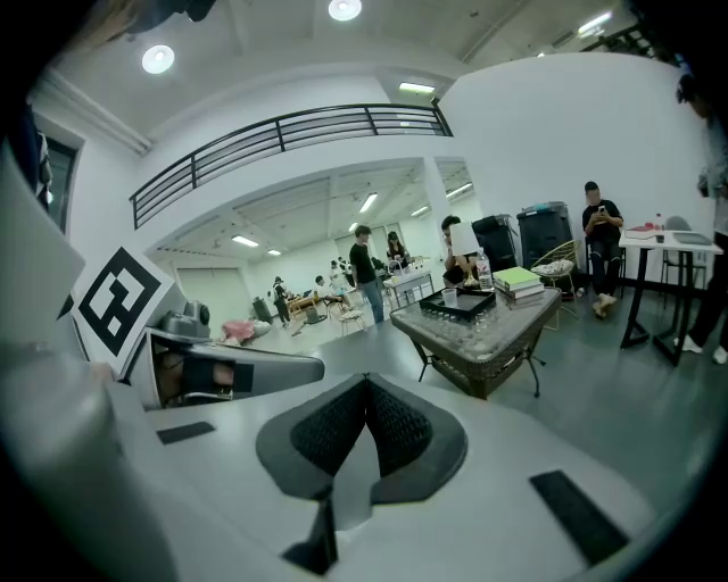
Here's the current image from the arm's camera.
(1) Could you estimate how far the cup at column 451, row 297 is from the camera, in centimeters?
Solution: 73 cm
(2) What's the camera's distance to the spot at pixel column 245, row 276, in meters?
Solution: 5.20 m
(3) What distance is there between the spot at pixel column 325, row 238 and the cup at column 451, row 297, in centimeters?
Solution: 536 cm
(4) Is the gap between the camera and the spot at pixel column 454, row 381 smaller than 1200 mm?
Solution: Yes
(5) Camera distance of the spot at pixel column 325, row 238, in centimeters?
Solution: 550 cm
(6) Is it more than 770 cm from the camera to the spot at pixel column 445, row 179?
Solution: No
